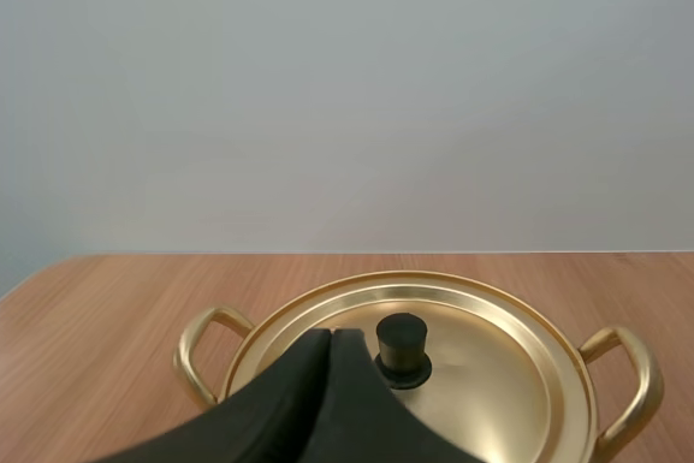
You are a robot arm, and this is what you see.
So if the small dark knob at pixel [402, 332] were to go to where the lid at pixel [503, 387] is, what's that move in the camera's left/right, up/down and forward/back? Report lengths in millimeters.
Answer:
right by 47, then down by 28, then forward by 9
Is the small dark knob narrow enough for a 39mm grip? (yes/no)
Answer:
Yes.
